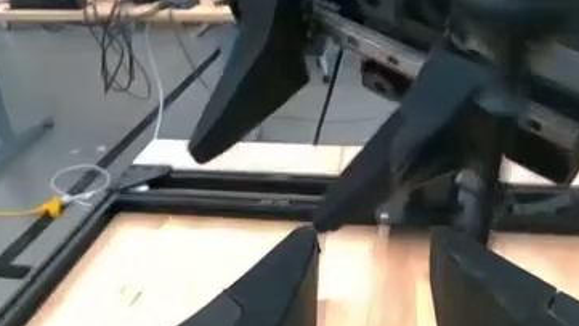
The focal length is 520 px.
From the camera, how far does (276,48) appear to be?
0.710 feet

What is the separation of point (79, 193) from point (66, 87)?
4.681ft

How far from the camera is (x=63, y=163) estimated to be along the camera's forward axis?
2566 millimetres

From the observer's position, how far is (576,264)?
0.488 metres

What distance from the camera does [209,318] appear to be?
68 mm

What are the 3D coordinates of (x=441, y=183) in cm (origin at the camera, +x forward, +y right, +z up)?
(54.8, 16.4, -2.2)

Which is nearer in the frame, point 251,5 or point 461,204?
point 251,5

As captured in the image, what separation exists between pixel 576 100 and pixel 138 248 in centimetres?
48.3

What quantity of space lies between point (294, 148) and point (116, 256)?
285 millimetres

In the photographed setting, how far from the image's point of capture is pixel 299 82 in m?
0.240

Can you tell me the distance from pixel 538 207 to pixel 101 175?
2213 millimetres

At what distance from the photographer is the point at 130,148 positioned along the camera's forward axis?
2.668 meters

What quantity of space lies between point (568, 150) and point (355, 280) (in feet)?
1.118

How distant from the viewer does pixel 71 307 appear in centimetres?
48.6

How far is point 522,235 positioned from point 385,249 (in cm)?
14.7

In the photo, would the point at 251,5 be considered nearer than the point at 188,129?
Yes

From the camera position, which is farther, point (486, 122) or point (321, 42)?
point (321, 42)

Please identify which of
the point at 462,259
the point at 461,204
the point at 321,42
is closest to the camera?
the point at 462,259

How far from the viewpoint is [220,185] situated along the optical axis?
640 mm

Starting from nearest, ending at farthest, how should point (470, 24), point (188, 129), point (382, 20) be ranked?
1. point (470, 24)
2. point (382, 20)
3. point (188, 129)

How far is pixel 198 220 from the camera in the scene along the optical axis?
597 mm

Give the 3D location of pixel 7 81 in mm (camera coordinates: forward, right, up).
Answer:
(3613, -1883, 549)

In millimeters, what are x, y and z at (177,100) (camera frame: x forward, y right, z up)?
(3144, -659, 372)
